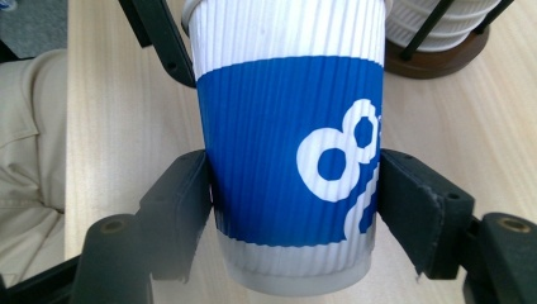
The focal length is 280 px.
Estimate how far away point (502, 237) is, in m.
0.056
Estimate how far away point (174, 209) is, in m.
0.063
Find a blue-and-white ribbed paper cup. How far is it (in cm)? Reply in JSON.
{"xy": [288, 55], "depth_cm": 6.4}
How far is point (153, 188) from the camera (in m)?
0.070
